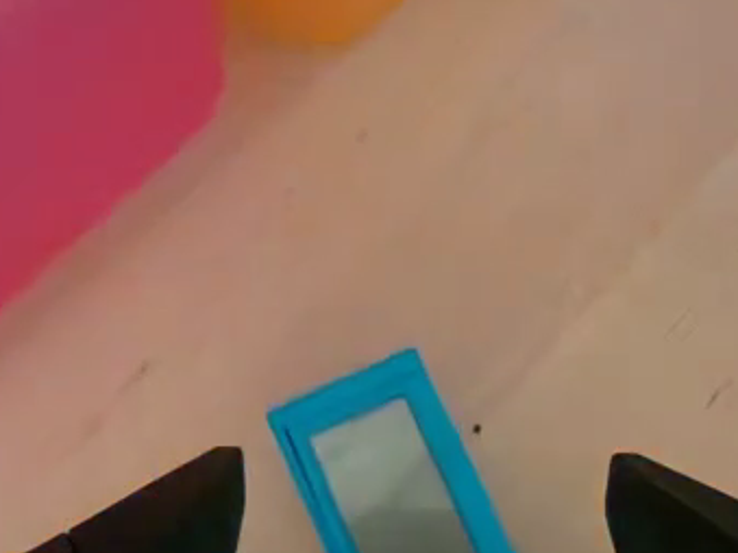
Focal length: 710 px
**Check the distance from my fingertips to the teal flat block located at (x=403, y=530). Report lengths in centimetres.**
4.1

